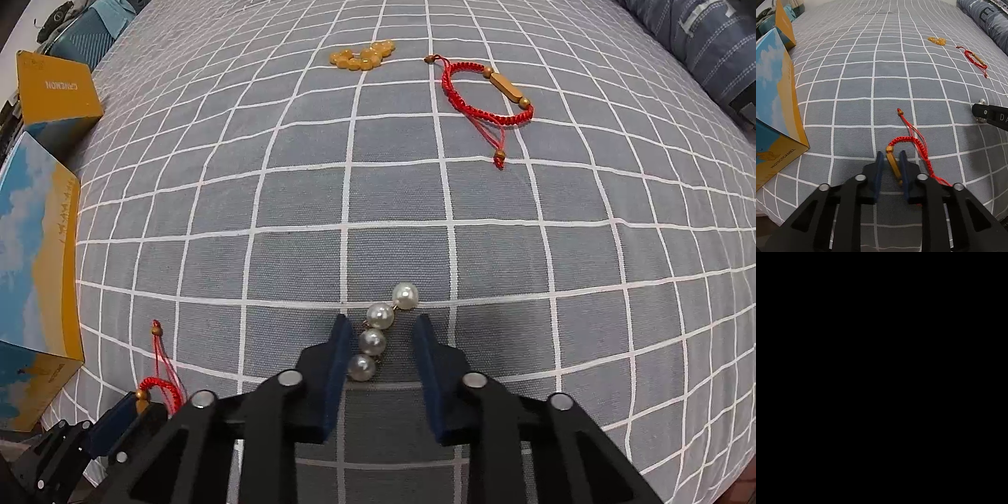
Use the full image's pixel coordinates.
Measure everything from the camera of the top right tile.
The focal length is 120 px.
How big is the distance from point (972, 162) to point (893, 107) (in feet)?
0.38

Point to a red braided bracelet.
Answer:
(912, 142)

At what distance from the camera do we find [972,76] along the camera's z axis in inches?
6.37

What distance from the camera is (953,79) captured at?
6.16 inches

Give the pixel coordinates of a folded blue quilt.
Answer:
(1002, 32)

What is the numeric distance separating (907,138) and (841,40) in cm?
27.0

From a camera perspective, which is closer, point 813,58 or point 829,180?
point 829,180

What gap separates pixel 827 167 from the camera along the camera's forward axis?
0.378 ft

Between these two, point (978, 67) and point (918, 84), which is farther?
point (978, 67)

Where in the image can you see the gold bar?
[892, 162]

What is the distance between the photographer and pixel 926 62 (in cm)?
17.2

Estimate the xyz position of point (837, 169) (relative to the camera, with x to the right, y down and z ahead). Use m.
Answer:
(-0.047, 0.045, 0.114)

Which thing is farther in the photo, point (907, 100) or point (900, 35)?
point (900, 35)

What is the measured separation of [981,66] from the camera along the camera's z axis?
0.559 feet

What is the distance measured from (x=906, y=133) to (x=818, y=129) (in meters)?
0.11

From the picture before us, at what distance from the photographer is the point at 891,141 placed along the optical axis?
0.407ft

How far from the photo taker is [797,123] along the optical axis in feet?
0.41

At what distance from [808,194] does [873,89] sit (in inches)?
6.07

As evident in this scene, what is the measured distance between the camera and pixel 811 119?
14.0 centimetres

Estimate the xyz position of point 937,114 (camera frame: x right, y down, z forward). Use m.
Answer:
(0.067, -0.014, 0.134)
